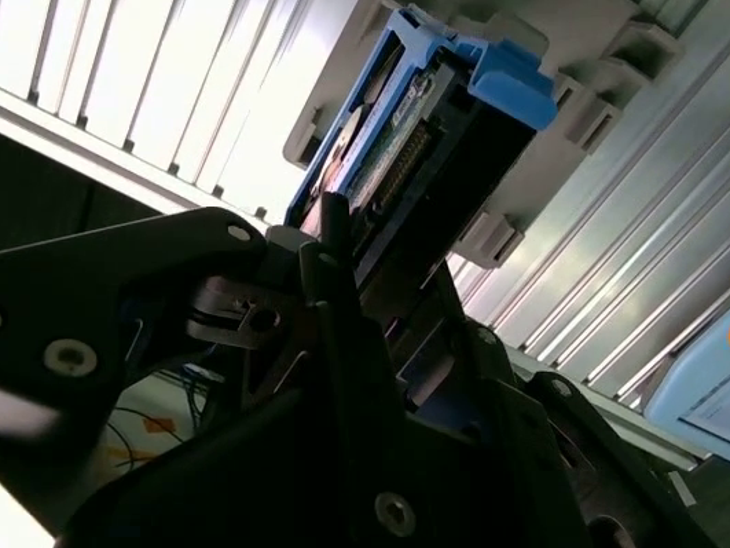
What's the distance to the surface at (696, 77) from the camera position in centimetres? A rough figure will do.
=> 41 cm.
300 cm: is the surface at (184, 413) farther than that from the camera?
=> No.
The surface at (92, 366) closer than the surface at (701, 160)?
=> Yes.
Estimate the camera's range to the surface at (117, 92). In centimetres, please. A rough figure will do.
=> 42 cm.
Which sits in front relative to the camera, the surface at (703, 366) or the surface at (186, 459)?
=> The surface at (186, 459).
